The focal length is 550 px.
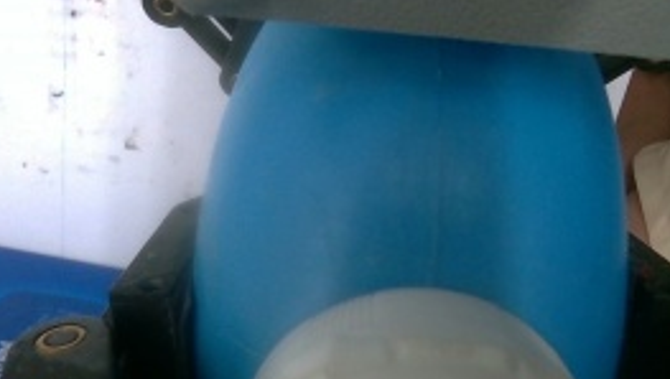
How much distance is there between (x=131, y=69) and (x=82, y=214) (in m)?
0.09

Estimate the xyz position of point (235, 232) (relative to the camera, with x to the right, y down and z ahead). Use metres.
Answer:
(-0.014, 0.006, 0.078)

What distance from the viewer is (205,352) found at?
0.08m

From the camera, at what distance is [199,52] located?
0.979 feet

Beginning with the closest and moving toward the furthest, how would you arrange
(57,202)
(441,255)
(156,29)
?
1. (441,255)
2. (156,29)
3. (57,202)

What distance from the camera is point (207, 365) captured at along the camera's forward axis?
80 mm

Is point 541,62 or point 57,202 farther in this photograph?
point 57,202

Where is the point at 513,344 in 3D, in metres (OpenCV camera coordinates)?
(0.020, 0.017, 0.061)

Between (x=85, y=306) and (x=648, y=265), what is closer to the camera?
(x=648, y=265)

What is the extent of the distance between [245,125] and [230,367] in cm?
3.4

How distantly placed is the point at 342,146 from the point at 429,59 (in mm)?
16

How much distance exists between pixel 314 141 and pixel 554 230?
0.111 feet

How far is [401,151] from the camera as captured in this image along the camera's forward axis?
0.07m

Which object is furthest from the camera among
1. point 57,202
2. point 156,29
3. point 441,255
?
point 57,202

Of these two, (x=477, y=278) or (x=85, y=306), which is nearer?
(x=477, y=278)

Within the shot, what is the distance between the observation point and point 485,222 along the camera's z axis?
0.232ft

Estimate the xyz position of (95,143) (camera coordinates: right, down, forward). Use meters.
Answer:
(-0.138, -0.026, 0.316)

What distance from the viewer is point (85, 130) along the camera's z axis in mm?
315

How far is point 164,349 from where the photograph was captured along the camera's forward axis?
7.8 centimetres

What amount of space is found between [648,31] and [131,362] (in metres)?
0.08

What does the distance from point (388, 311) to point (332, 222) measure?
1.4 cm

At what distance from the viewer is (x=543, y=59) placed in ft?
0.25

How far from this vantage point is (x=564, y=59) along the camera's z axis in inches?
3.09
